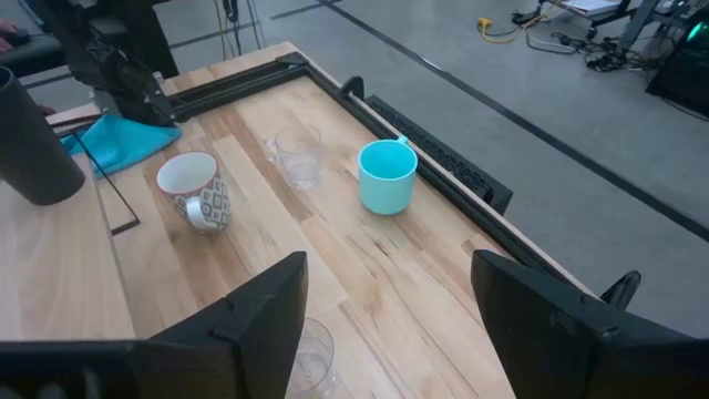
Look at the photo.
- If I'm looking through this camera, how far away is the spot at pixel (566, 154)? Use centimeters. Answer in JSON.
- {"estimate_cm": 190.3}
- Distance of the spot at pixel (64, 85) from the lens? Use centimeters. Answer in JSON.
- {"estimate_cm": 237.3}
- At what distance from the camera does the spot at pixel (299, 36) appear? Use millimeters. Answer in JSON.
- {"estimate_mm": 2939}
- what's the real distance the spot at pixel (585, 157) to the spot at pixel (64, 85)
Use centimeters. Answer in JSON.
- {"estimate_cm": 323.5}
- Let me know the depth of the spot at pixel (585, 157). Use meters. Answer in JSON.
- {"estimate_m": 1.886}
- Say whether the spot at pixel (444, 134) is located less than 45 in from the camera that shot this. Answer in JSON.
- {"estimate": false}
